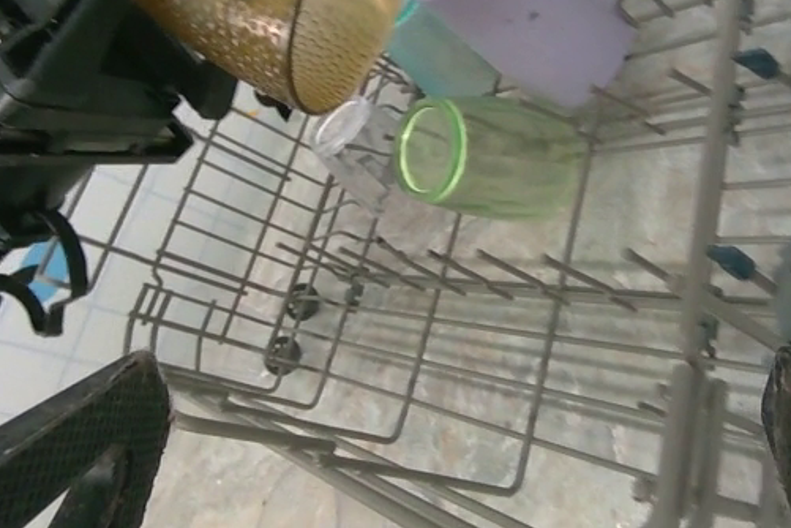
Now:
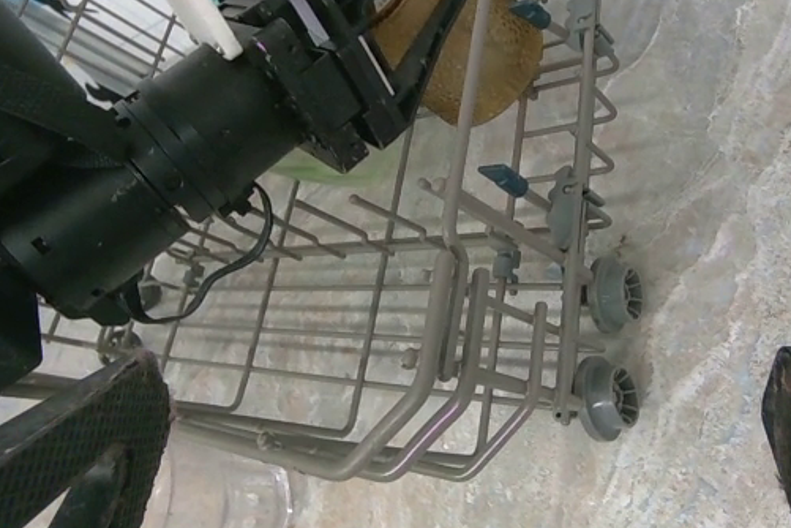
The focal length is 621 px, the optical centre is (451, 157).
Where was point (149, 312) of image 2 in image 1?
[305, 322]
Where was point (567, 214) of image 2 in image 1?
out of view
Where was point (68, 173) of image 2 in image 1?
moved
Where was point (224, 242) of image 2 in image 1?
[382, 262]
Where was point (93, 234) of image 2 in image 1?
moved
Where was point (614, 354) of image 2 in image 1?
out of view
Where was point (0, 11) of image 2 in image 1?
moved
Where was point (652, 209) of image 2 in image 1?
out of view
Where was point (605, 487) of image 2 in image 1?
out of view
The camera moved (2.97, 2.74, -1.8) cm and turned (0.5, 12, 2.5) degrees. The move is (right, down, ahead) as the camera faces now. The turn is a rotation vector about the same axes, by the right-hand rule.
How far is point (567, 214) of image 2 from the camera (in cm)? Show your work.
Match in image 1: out of view, so can't triangulate
Estimated depth ≈ 25.7 cm
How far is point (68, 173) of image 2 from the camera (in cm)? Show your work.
Match in image 1: it moved, so can't triangulate
Estimated depth ≈ 21.0 cm
